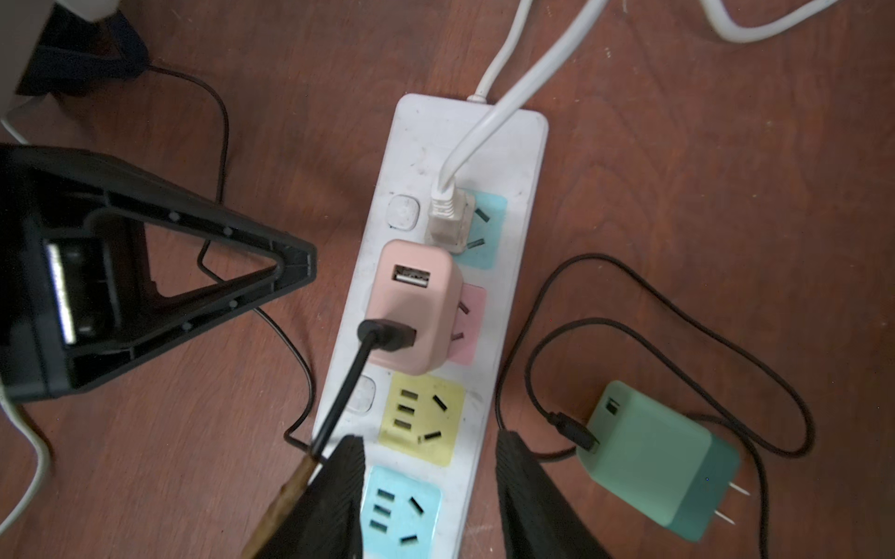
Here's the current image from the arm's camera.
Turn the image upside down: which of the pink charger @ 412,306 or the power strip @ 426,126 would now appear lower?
the power strip

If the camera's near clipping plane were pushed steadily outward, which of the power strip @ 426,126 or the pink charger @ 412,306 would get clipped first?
the pink charger

